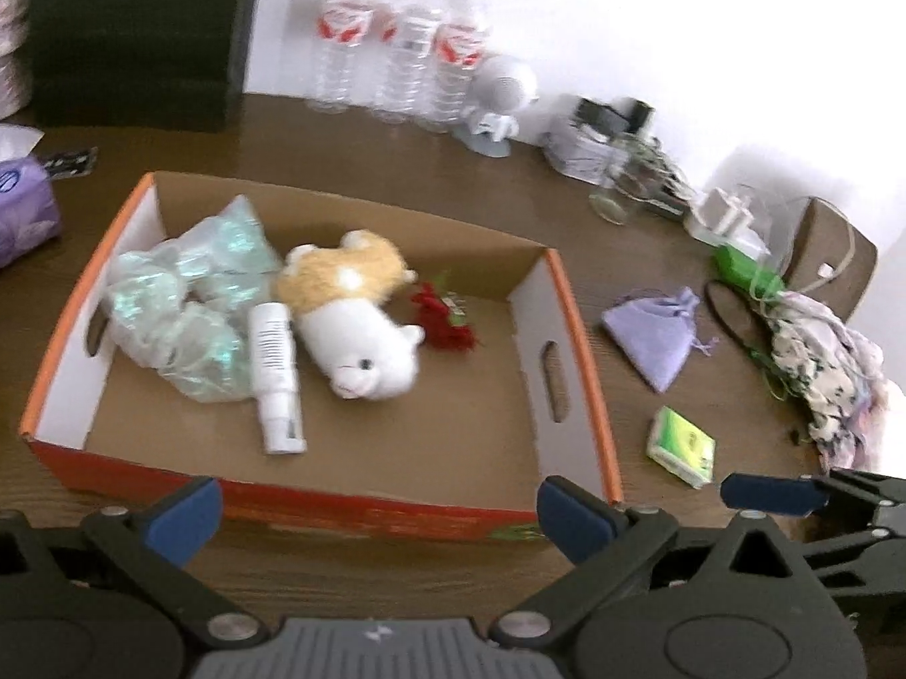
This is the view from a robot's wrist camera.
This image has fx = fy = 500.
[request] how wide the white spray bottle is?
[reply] 2.9 cm
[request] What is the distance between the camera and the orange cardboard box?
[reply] Depth: 31.6 cm.
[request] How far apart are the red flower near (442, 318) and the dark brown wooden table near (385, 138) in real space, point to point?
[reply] Straight line: 33.3 cm.
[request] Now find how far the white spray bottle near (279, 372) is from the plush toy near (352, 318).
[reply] 5.8 cm
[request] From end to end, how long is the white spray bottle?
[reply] Roughly 10.0 cm at its longest.
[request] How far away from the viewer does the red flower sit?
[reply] Close to 35.8 cm.
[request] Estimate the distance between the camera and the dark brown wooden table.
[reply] The depth is 57.9 cm.
